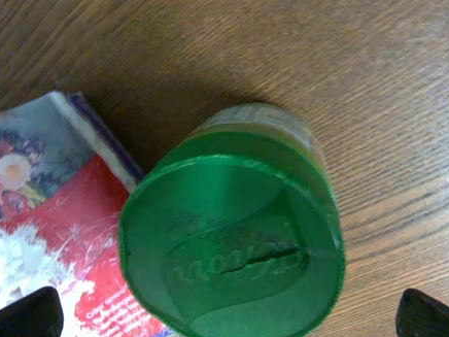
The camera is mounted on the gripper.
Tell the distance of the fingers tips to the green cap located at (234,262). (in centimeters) 1.4
